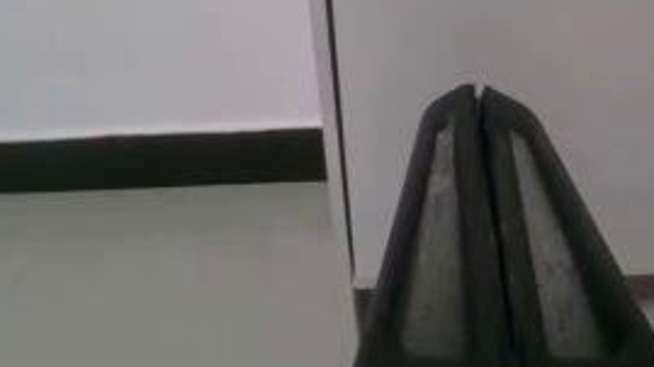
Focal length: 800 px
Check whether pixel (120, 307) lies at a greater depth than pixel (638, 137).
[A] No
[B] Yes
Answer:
[B] Yes
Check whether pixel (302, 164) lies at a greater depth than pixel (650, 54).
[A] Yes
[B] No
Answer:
[A] Yes
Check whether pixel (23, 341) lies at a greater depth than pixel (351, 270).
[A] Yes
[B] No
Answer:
[A] Yes
